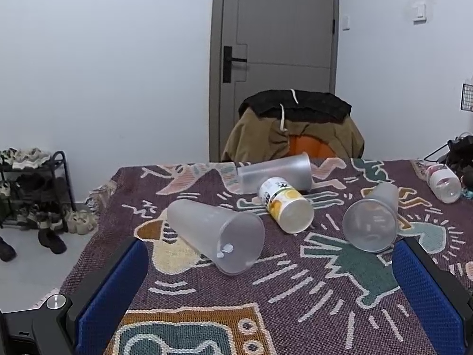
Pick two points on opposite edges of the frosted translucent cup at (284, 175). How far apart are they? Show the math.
Physical size ≈ 15.1 cm
Opposite edges: (240, 182), (311, 171)
Size in pixels = √((311 − 240)² + (182 − 171)²) = 72 px
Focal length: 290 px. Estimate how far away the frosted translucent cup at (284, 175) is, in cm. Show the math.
Depth = focal length × physical size ÷ size in pixels = 290 × 15.1 ÷ 72 = 60.8 cm
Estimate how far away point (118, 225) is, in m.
0.417
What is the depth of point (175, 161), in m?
1.893
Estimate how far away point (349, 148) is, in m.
1.269
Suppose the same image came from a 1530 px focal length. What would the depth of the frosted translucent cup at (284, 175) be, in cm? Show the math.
Depth = focal length × physical size ÷ size in pixels = 1530 × 15.1 ÷ 72 = 320.9 cm
